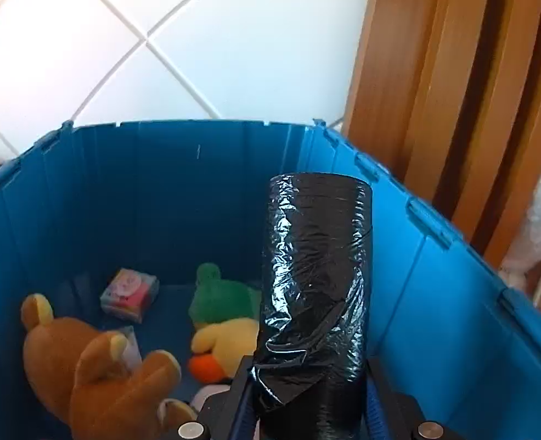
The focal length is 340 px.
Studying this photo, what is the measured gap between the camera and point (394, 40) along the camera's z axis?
0.53 metres

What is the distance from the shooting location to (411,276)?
0.23 metres

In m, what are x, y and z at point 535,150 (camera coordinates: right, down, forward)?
(0.566, -0.182, 0.568)

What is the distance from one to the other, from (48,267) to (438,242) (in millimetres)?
381

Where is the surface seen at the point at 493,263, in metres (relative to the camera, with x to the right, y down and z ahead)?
(0.554, 0.092, 0.710)

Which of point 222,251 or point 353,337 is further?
point 222,251

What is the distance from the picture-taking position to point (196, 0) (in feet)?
1.84

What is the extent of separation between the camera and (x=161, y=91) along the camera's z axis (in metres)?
0.65

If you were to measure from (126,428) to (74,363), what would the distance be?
6.8 centimetres

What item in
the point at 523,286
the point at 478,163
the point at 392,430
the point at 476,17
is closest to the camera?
the point at 392,430

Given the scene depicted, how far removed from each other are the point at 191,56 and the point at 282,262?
2.064ft

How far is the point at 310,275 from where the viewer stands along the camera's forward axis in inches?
4.27

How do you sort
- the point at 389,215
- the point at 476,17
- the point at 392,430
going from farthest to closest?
the point at 476,17
the point at 389,215
the point at 392,430

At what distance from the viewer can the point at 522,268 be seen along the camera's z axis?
0.71m

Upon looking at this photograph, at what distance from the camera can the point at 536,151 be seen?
1.864 feet

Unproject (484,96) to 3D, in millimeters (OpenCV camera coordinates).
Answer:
(408, -267, 546)

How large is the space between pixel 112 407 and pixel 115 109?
63.7 cm

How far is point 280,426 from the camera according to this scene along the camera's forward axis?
0.307 ft

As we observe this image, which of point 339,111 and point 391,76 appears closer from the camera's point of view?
point 391,76

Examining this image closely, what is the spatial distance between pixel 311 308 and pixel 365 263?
2.6 cm

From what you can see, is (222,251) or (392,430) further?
(222,251)

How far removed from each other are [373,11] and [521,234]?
0.62 metres

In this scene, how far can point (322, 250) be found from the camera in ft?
0.36
